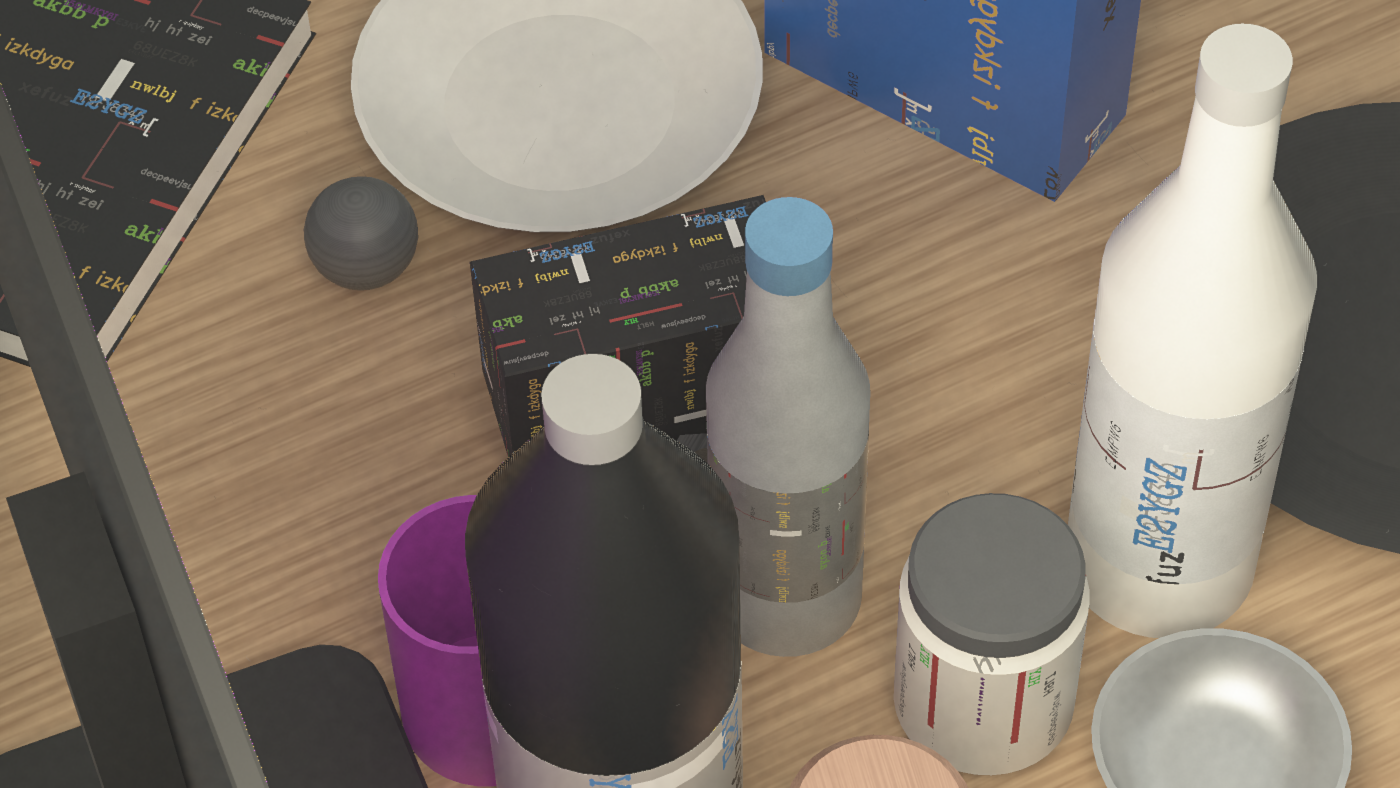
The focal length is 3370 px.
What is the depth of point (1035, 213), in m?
1.449
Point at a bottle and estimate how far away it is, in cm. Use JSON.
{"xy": [1195, 360], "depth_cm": 117.5}
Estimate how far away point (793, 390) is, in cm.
119.3
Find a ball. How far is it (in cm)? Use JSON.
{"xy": [361, 233], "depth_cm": 139.5}
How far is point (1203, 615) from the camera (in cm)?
131.4
